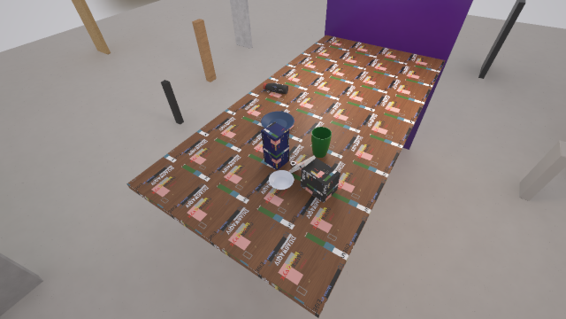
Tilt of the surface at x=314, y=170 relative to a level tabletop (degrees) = 1
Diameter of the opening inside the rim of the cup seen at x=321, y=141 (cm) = 6.9
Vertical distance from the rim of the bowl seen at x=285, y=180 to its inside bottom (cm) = 1.7
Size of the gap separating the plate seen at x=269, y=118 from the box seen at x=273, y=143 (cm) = 10.0
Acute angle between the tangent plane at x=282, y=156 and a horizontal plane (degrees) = 90
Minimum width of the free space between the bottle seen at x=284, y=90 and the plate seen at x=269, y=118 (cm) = 16.1
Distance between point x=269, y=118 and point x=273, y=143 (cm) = 32.1
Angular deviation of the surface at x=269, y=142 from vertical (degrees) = 1
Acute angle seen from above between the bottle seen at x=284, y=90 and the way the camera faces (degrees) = 69
